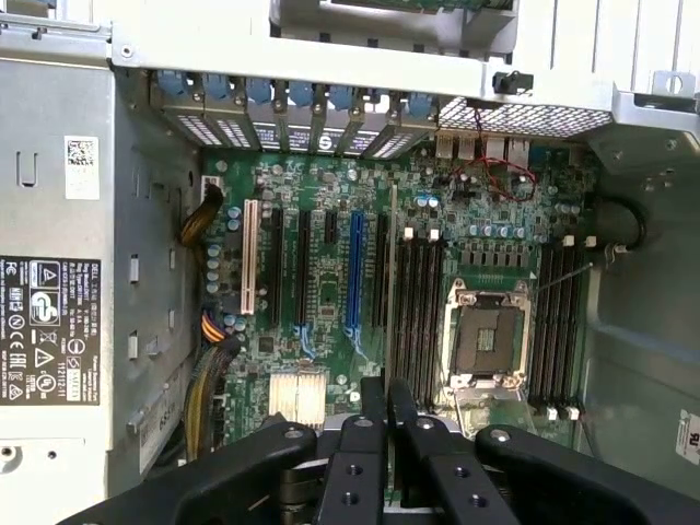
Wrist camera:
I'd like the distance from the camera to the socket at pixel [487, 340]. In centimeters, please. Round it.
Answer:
Approximately 37 cm
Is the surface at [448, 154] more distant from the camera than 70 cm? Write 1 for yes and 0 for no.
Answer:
0
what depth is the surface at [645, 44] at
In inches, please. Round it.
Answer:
Approximately 15 in
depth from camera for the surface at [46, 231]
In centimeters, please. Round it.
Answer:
Approximately 18 cm
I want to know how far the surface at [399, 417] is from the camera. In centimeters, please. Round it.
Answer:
Approximately 12 cm
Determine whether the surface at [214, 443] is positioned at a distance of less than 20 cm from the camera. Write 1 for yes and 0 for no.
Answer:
0
